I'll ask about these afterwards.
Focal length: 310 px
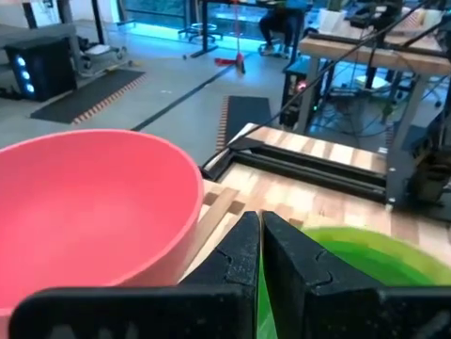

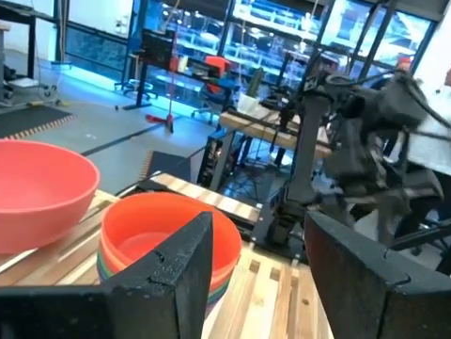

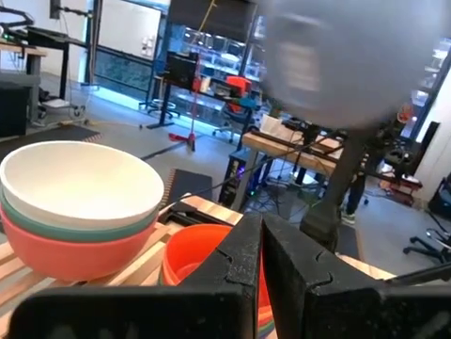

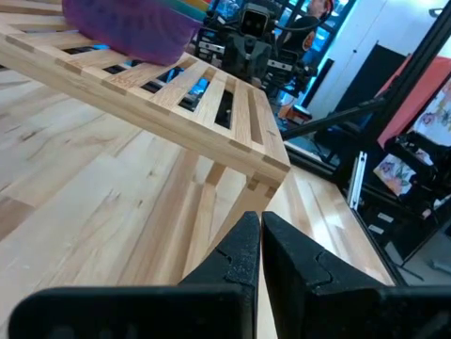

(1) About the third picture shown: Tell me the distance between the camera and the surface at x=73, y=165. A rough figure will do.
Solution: ~353 millimeters
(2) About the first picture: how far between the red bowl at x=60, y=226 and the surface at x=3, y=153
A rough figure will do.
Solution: ~63 millimeters
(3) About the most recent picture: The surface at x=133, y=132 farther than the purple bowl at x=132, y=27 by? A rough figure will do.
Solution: ~298 millimeters
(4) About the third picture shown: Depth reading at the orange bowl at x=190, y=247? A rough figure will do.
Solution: ~305 millimeters
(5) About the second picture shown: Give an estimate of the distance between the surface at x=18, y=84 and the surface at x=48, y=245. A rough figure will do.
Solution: ~3883 millimeters
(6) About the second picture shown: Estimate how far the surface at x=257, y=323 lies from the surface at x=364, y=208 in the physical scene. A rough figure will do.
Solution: ~214 millimeters
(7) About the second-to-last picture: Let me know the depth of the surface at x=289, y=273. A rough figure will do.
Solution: ~70 millimeters
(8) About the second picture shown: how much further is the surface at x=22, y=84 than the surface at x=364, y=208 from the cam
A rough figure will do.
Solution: ~3047 millimeters
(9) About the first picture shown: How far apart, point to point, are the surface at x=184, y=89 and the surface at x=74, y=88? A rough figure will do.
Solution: ~1120 millimeters
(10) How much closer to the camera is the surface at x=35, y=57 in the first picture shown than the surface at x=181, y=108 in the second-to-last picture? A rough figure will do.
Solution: 2182 millimeters
